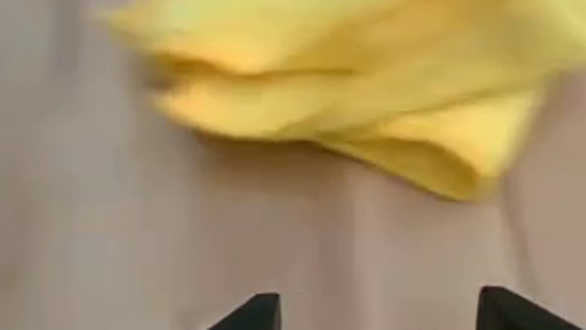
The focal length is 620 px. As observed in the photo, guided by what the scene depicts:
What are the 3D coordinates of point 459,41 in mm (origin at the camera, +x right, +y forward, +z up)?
(55, 206, 41)

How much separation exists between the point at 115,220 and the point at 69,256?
18mm

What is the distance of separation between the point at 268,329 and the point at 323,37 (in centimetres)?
14.0

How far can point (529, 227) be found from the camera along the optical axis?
7.79 inches

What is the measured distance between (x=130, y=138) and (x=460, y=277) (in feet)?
0.405

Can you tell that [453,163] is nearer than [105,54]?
Yes

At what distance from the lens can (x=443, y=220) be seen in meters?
0.201

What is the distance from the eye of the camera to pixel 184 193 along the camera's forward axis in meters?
0.211

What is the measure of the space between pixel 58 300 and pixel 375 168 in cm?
11.1

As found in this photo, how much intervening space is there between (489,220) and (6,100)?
0.586 feet

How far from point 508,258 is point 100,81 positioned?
0.524 feet

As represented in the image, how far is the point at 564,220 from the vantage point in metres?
0.198

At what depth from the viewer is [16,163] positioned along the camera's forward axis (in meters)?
0.221

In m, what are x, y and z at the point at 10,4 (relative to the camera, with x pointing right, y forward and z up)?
(-0.113, 0.261, 0.064)

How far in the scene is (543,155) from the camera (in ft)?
0.696

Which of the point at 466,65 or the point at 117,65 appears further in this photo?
the point at 117,65

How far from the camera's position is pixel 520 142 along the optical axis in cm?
21.5

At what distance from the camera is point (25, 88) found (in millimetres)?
238

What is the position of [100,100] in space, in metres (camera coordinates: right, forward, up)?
(-0.070, 0.234, 0.023)

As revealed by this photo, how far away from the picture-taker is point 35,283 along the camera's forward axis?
19.6 centimetres
